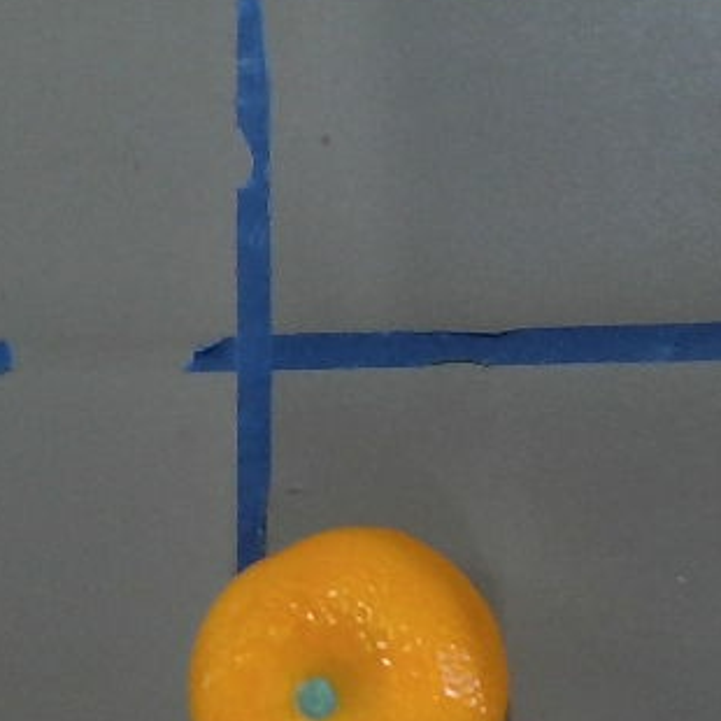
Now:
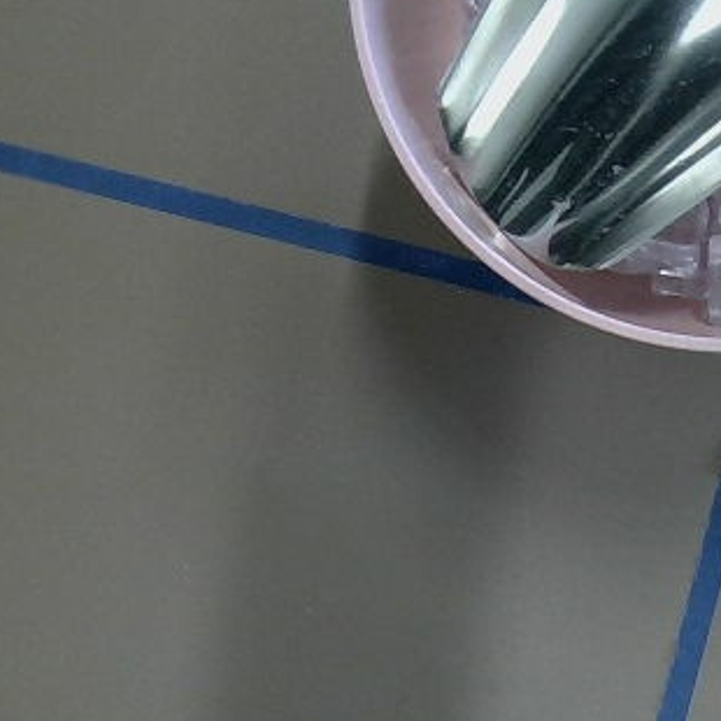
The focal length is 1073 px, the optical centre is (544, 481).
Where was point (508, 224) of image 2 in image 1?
out of view
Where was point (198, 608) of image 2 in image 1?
out of view
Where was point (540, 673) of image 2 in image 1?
out of view
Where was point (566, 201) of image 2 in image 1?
out of view
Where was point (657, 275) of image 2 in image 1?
out of view
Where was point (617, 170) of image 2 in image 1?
out of view
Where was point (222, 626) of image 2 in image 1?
out of view
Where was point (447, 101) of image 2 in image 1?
out of view
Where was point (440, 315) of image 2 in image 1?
out of view
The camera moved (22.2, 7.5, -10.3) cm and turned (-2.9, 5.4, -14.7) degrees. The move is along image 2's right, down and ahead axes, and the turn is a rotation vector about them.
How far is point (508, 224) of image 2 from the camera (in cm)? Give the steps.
Match in image 1: out of view, so can't triangulate
Estimated depth: about 31.8 cm
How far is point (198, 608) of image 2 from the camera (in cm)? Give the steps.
Match in image 1: out of view, so can't triangulate
Estimated depth: about 38.6 cm
